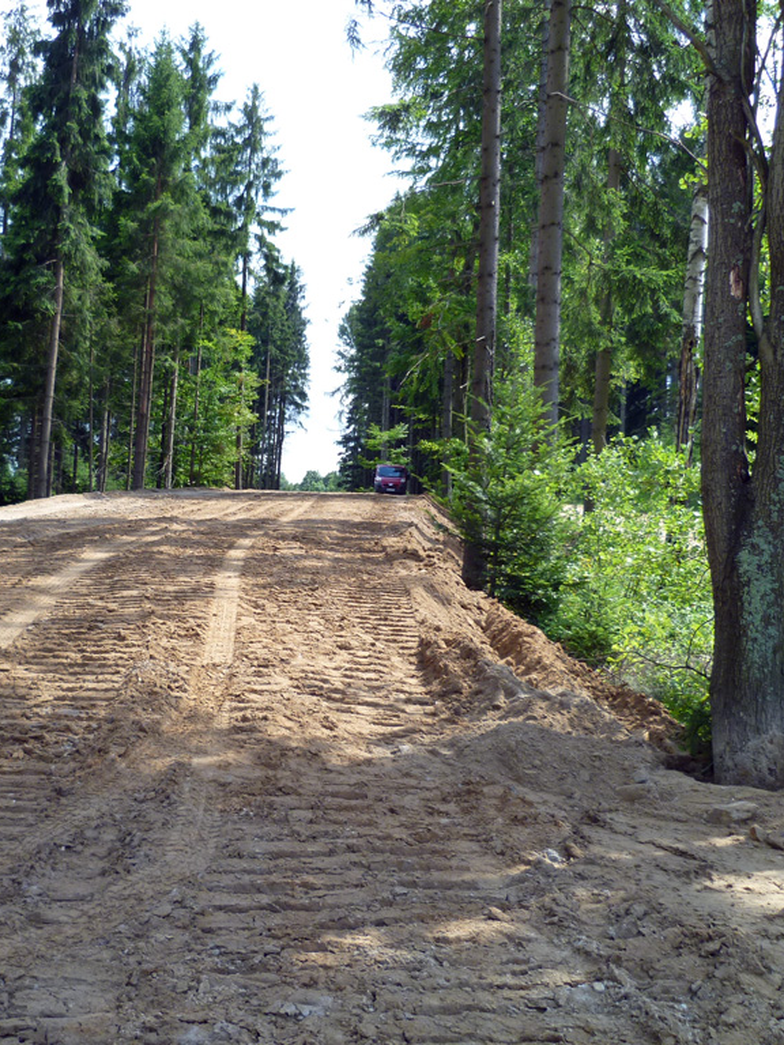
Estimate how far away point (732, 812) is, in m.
4.289
